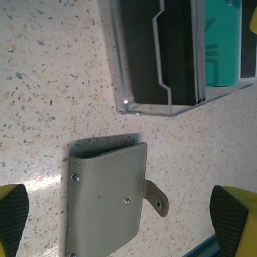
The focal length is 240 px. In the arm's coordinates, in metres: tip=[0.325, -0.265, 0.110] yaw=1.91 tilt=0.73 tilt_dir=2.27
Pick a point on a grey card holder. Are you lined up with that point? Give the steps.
Grey card holder: pixel (104, 202)
Where the gripper would land if lowered straight down: (30, 132)
Error right in the picture ≈ 0.052 m
Error up in the picture ≈ -0.070 m
Picture right, in the arm's axes = (cos(yaw), sin(yaw)) = (cos(1.91), sin(1.91)) = (-0.333, 0.943)
Picture up, in the arm's axes = (-sin(yaw), cos(yaw)) = (-0.943, -0.333)
Move = error right * picture right + error up * picture up = 0.052 * (-0.333, 0.943) + (-0.070) * (-0.943, -0.333) = (0.049, 0.072) m
Target = tip + move = (0.325, -0.265) + (0.049, 0.072) = (0.374, -0.193) m
Distance to move = sqrt(0.049^2 + 0.072^2) = 0.087 m
Lined up (within 0.02 m)? 0.087 >= 0.02, so no
